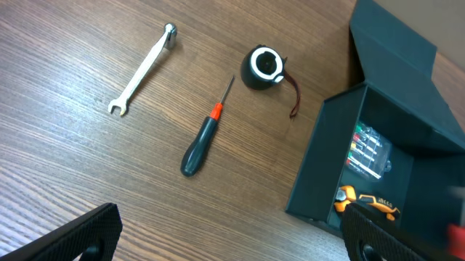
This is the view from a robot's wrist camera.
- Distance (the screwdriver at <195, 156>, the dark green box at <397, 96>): 11 inches.
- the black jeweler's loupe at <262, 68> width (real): 2 inches.
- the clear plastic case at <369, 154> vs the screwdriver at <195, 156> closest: The screwdriver.
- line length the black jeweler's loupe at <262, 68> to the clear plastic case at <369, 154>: 8 inches.
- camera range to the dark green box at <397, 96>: 12 inches.
